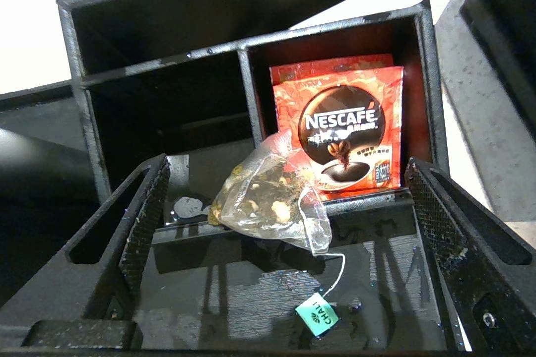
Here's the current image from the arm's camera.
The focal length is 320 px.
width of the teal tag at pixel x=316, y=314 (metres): 0.02
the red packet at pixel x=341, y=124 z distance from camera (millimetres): 166
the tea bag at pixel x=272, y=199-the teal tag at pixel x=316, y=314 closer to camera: tea bag
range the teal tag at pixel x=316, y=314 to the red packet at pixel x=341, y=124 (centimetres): 11
